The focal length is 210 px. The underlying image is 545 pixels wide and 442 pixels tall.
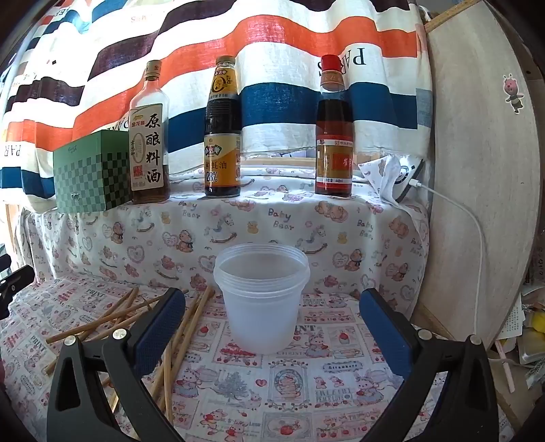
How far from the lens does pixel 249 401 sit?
0.14 meters

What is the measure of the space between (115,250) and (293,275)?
0.32m

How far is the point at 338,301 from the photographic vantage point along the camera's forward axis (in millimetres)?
302

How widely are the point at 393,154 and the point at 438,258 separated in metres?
0.18

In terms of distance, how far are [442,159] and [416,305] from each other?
252mm

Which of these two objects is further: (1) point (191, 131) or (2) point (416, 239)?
(1) point (191, 131)

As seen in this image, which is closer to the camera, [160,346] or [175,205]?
[160,346]

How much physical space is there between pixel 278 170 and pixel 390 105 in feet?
0.79

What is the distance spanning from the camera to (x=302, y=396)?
0.484ft

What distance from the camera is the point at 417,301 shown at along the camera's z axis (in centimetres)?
29.0

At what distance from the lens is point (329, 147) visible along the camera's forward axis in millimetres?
298

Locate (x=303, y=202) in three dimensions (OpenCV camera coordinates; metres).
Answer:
(0.042, -0.037, 0.287)

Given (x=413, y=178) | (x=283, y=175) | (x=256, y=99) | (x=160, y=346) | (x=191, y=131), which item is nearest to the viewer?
(x=160, y=346)

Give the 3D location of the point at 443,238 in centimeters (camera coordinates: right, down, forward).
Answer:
(26.2, 1.5, 24.3)

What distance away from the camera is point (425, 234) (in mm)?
265

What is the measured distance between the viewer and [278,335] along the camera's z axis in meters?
0.20

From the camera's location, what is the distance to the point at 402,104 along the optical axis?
26.8 centimetres
